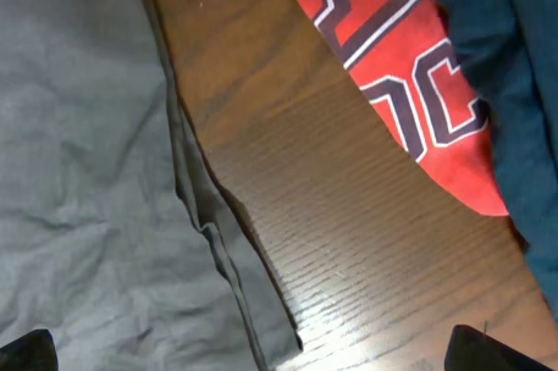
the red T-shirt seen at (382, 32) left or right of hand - right
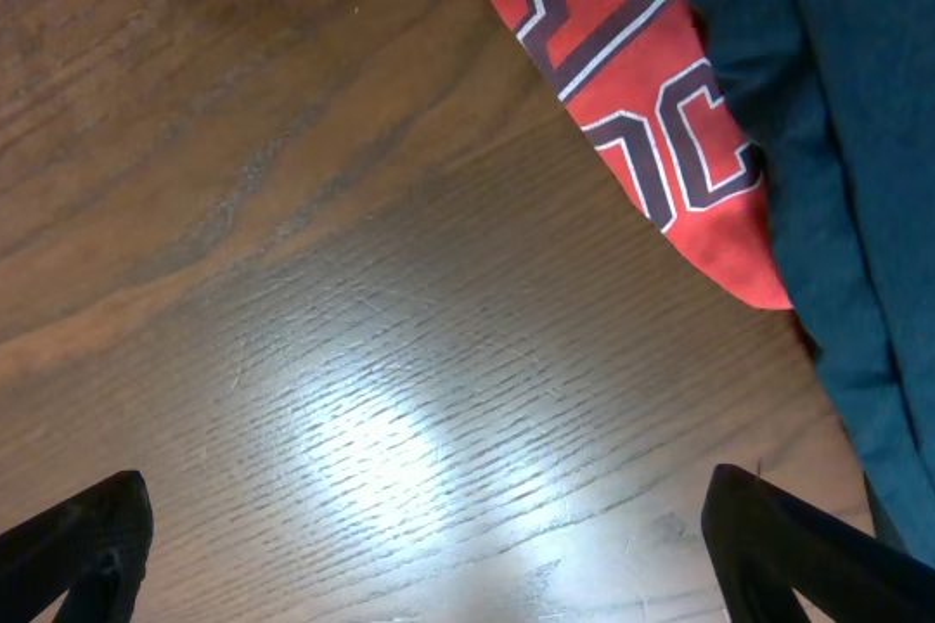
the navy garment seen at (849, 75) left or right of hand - right
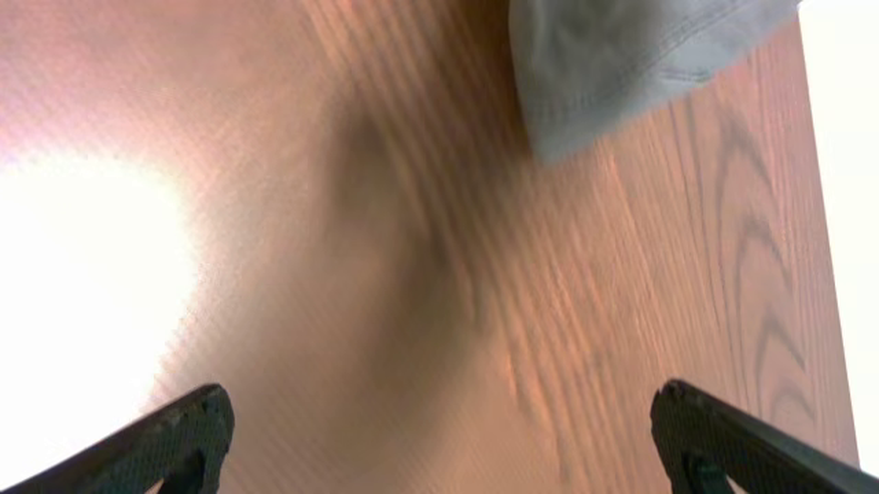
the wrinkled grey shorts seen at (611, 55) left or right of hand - right
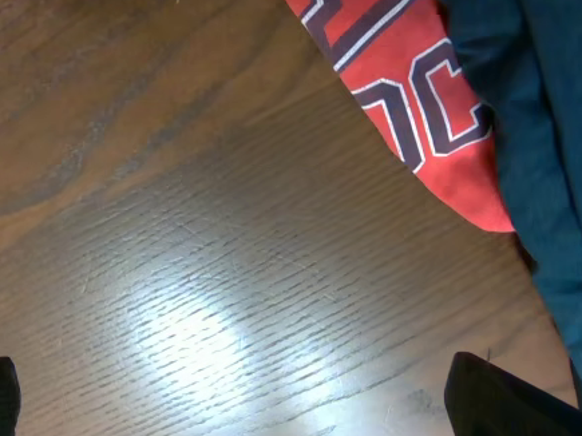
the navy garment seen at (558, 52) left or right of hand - right
